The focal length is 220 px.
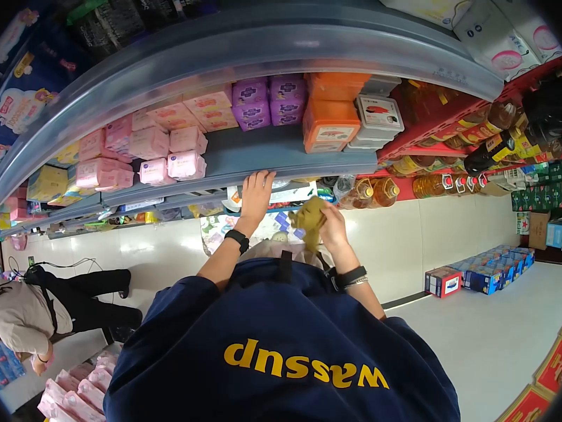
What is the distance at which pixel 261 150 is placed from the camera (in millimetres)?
561

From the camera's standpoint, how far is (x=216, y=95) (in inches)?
14.71

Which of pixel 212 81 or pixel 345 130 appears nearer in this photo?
pixel 212 81

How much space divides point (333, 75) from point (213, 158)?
37.4 centimetres

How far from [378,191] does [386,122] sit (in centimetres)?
89.4

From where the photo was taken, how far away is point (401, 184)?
1461 millimetres

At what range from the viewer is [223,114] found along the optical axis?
1.536 ft

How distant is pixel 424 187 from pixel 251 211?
1.27 m

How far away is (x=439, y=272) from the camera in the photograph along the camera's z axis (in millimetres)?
1310

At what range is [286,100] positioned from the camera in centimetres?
43.4

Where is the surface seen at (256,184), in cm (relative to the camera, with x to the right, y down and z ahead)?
(-5.8, -6.4, 51.5)

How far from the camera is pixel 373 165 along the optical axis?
1.913 ft

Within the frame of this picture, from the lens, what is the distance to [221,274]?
39.2cm

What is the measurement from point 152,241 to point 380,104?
169.7 centimetres

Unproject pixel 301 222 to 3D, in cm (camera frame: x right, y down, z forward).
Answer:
(5.0, 2.8, 53.0)

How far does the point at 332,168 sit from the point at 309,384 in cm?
50.5

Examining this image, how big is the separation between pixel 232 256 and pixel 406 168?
78.1 centimetres

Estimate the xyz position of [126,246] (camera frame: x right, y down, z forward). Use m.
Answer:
(-1.248, 0.275, 1.414)

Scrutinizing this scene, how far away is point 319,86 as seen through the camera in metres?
0.35
